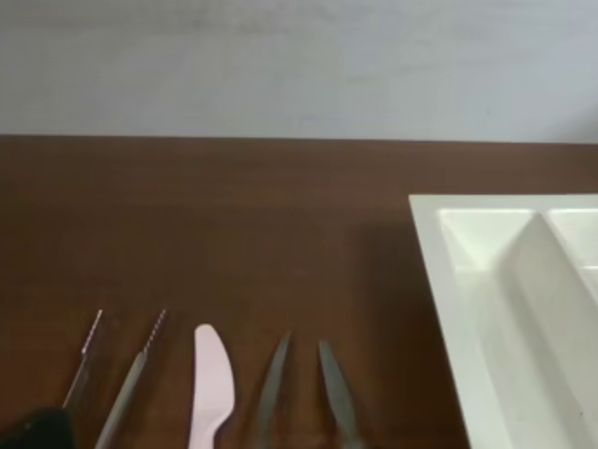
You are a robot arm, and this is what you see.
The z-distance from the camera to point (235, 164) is 573 mm.
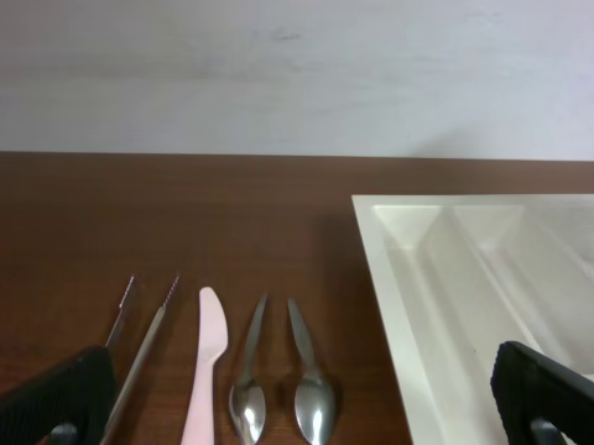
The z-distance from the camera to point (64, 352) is 304 mm.
